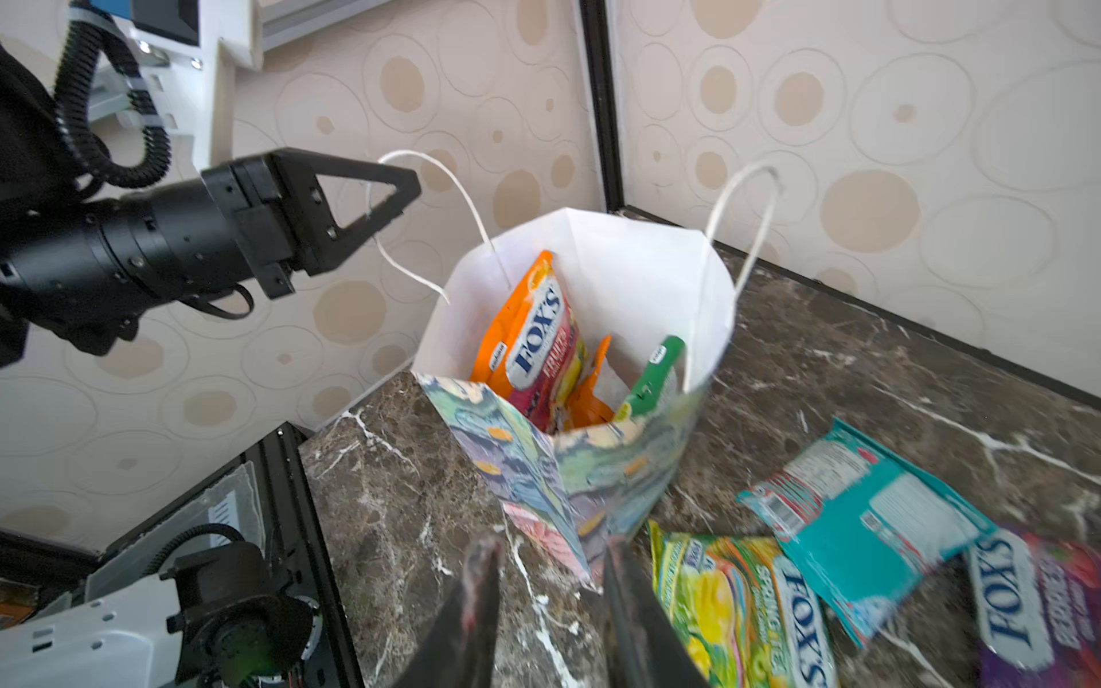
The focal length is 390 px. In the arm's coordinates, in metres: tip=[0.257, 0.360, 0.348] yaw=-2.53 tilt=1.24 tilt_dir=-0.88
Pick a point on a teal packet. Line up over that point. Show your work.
Teal packet: pixel (866, 519)
Where the gripper would land: (636, 684)
Error right in the picture ≈ 0.218 m
Error up in the picture ≈ 0.096 m
Picture right, in the arm's axes = (cos(yaw), sin(yaw)) = (cos(-2.53), sin(-2.53)) = (-0.819, -0.574)
Picture up, in the arm's axes = (-sin(yaw), cos(yaw)) = (0.574, -0.819)
Move = error right · picture right + error up · picture up = 0.218 · (-0.819, -0.574) + 0.096 · (0.574, -0.819) = (-0.123, -0.204) m
Target = tip + move = (0.257, 0.360) + (-0.123, -0.204) = (0.134, 0.156) m
Length of the move = √((-0.123)² + (-0.204)²) = 0.238 m
Lined up before moving (within 0.02 m)? 0.238 ≥ 0.02, so no
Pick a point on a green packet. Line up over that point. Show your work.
Green packet: pixel (736, 598)
Where the gripper would land: (636, 684)
Error right in the picture ≈ 0.093 m
Error up in the picture ≈ 0.047 m
Picture right, in the arm's axes = (cos(yaw), sin(yaw)) = (cos(-2.53), sin(-2.53)) = (-0.819, -0.574)
Picture up, in the arm's axes = (-sin(yaw), cos(yaw)) = (0.574, -0.819)
Move = error right · picture right + error up · picture up = 0.093 · (-0.819, -0.574) + 0.047 · (0.574, -0.819) = (-0.049, -0.092) m
Target = tip + move = (0.257, 0.360) + (-0.049, -0.092) = (0.208, 0.268) m
Length of the move = √((-0.049)² + (-0.092)²) = 0.104 m
Lined up before moving (within 0.02 m)? 0.104 ≥ 0.02, so no
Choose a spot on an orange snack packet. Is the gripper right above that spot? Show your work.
Orange snack packet: pixel (533, 350)
Where the gripper would land: (636, 684)
Error right in the picture ≈ -0.039 m
Error up in the picture ≈ 0.183 m
Picture right, in the arm's axes = (cos(yaw), sin(yaw)) = (cos(-2.53), sin(-2.53)) = (-0.819, -0.574)
Picture up, in the arm's axes = (-sin(yaw), cos(yaw)) = (0.574, -0.819)
Move = error right · picture right + error up · picture up = -0.039 · (-0.819, -0.574) + 0.183 · (0.574, -0.819) = (0.137, -0.127) m
Target = tip + move = (0.257, 0.360) + (0.137, -0.127) = (0.394, 0.233) m
Length of the move = √(0.137² + (-0.127)²) = 0.187 m
Lined up (within 0.02 m)? 0.187 ≥ 0.02, so no
